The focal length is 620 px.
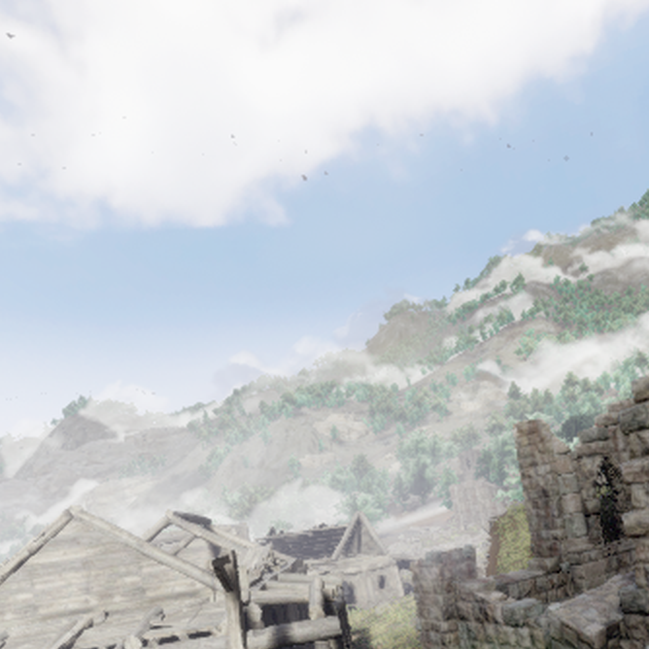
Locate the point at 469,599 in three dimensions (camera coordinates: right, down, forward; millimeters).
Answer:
(3544, 6788, 14061)

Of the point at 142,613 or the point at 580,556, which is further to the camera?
the point at 142,613

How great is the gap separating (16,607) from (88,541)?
265cm

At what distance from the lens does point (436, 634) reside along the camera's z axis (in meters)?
14.6

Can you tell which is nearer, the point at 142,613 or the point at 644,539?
the point at 644,539

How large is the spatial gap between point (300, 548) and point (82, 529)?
2931 centimetres

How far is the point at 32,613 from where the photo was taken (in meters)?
18.1

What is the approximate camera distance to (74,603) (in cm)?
1805

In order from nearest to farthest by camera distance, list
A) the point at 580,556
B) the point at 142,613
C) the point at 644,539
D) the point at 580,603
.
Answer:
1. the point at 644,539
2. the point at 580,603
3. the point at 580,556
4. the point at 142,613

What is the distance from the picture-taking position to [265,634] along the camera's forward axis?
50.0 ft

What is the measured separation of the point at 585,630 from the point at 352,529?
114 feet

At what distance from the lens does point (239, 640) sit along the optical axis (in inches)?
517

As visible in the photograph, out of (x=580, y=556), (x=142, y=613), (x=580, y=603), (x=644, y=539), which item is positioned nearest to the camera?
(x=644, y=539)

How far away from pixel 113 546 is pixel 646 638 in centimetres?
1479

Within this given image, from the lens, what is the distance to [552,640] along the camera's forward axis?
11086 millimetres

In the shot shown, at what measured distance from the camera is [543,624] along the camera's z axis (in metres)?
12.0

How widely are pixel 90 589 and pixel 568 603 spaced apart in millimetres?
13702

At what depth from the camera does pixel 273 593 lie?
58.3 ft

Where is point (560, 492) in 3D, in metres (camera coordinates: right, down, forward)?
(7.16, 5.09, 17.46)

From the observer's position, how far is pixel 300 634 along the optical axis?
596 inches

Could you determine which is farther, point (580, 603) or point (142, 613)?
point (142, 613)

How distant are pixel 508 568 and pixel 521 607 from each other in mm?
12728

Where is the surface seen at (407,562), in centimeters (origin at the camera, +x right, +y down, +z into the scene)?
(589, 1716, 4206)
